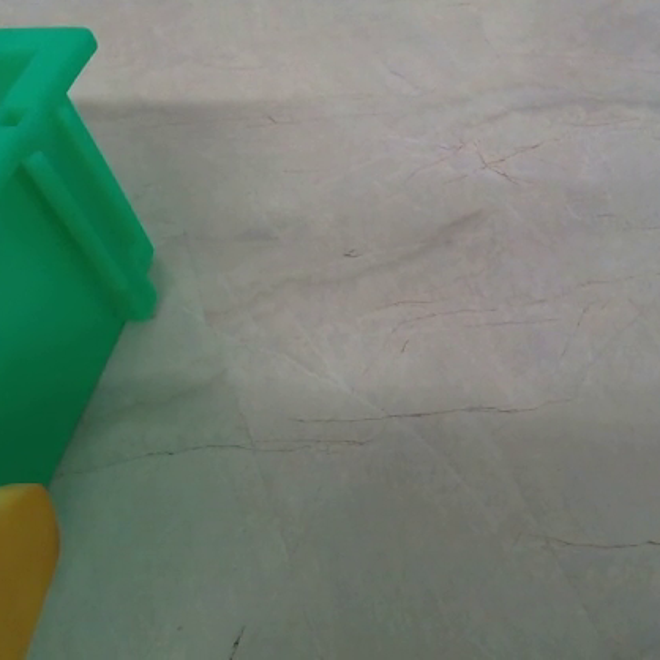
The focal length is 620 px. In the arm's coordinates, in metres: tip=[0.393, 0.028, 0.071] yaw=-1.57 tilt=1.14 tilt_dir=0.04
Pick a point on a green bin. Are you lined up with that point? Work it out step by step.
Green bin: pixel (2, 245)
Spot straight below the gripper: (386, 604)
Gap right in the image ≈ -0.075 m
Gap up in the image ≈ 0.057 m
Image right, in the arm's axes = (cos(yaw), sin(yaw)) = (cos(-1.57), sin(-1.57)) = (0.001, -1.000)
Image up, in the arm's axes = (-sin(yaw), cos(yaw)) = (1.000, 0.001)
Move = gap right * image right + gap up * image up = -0.075 * (0.001, -1.000) + 0.057 * (1.000, 0.001) = (0.057, 0.075) m
Target = tip + move = (0.393, 0.028) + (0.057, 0.075) = (0.450, 0.103) m
Distance to move = sqrt(0.057^2 + 0.075^2) = 0.094 m
Lined up (within 0.02 m)? 0.094 >= 0.02, so no
